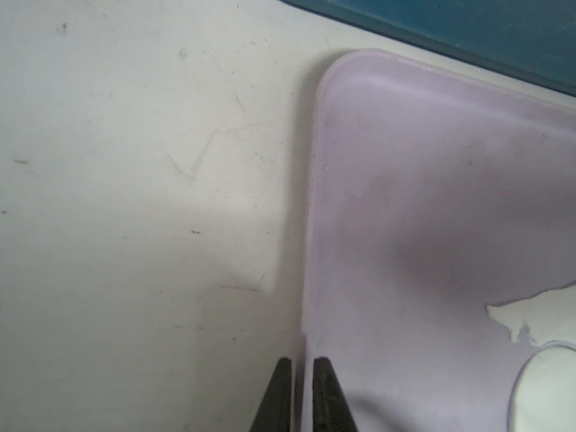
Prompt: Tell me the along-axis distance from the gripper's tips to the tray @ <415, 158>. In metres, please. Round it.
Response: 0.07 metres

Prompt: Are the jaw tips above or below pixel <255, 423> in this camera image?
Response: above

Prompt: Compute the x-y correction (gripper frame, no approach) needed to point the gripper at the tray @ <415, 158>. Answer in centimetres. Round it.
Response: right: 6 centimetres, then up: 6 centimetres

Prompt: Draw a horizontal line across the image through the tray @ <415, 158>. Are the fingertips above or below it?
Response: below

